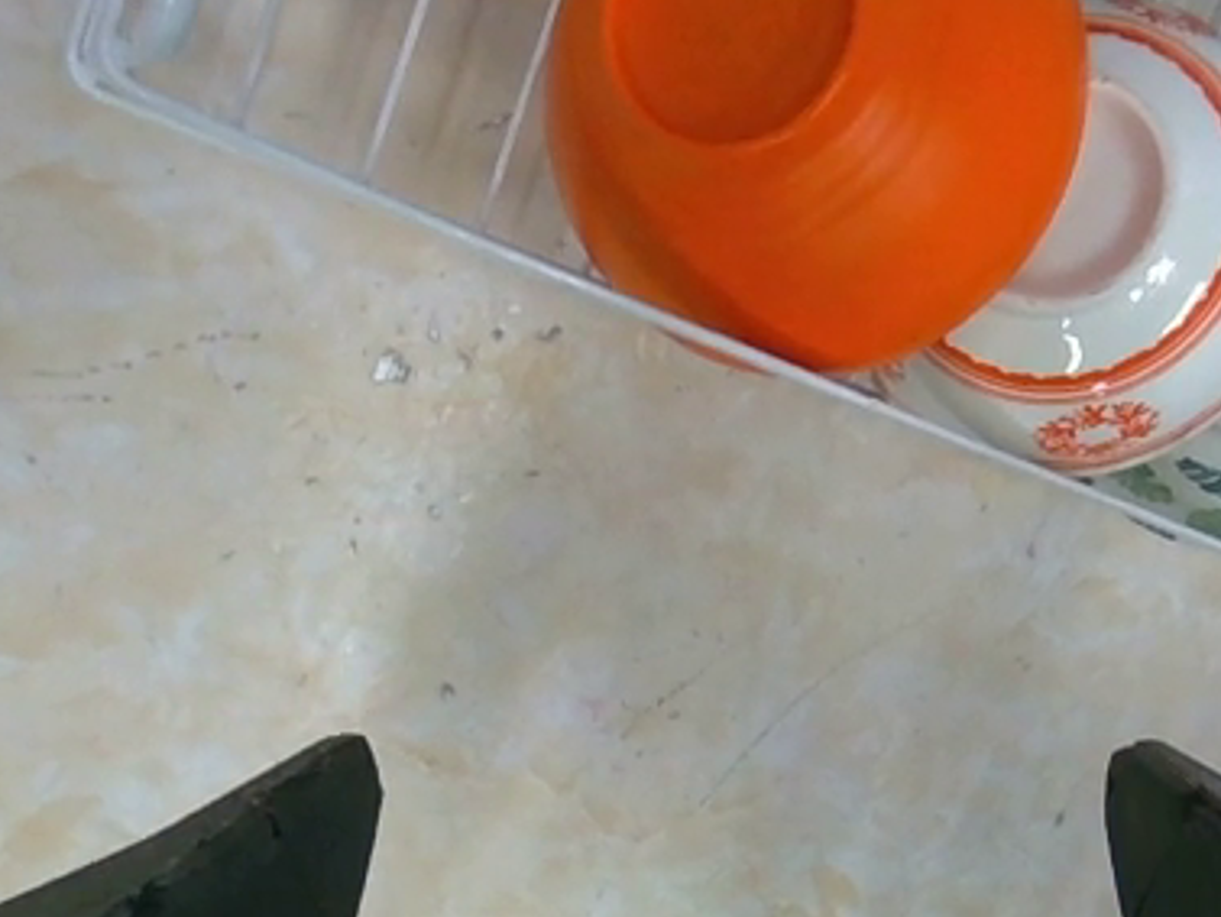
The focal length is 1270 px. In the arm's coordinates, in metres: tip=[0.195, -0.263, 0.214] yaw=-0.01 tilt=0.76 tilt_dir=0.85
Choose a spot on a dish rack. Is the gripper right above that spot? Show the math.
Dish rack: at (322, 4)
Going straight down, the gripper lands at: (318, 463)
Offset right in the picture ≈ 0.011 m
Offset up in the picture ≈ 0.105 m
Picture right, in the arm's axes = (cos(yaw), sin(yaw)) = (cos(-0.01), sin(-0.01)) = (1.000, -0.010)
Picture up, in the arm's axes = (-sin(yaw), cos(yaw)) = (0.010, 1.000)
Move = offset right × picture right + offset up × picture up = 0.011 × (1.000, -0.010) + 0.105 × (0.010, 1.000) = (0.012, 0.105) m
Target = tip + move = (0.195, -0.263) + (0.012, 0.105) = (0.207, -0.158) m
Length of the move = √(0.012² + 0.105²) = 0.106 m
Lined up (within 0.02 m)? 0.106 ≥ 0.02, so no
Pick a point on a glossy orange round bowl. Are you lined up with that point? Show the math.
Glossy orange round bowl: at (821, 46)
Going straight down, the gripper lands at: (318, 463)
Offset right in the picture ≈ 0.060 m
Offset up in the picture ≈ 0.088 m
Picture right, in the arm's axes = (cos(yaw), sin(yaw)) = (cos(-0.01), sin(-0.01)) = (1.000, -0.010)
Picture up, in the arm's axes = (-sin(yaw), cos(yaw)) = (0.010, 1.000)
Move = offset right × picture right + offset up × picture up = 0.060 × (1.000, -0.010) + 0.088 × (0.010, 1.000) = (0.061, 0.087) m
Target = tip + move = (0.195, -0.263) + (0.061, 0.087) = (0.256, -0.176) m
Length of the move = √(0.061² + 0.087²) = 0.106 m
Lined up (within 0.02 m)? 0.106 ≥ 0.02, so no
